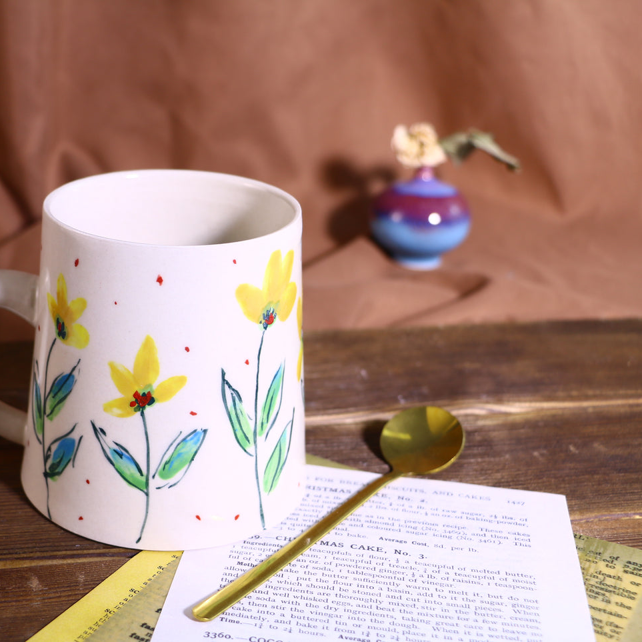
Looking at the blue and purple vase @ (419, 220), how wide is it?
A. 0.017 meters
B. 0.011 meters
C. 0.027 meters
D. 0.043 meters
D. 0.043 meters
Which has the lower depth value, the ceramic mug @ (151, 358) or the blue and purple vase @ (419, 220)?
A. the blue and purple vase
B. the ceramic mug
B. the ceramic mug
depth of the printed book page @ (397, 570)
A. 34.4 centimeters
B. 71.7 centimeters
A. 34.4 centimeters
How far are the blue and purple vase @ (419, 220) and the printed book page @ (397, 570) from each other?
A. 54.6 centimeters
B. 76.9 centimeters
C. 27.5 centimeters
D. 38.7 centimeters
C. 27.5 centimeters
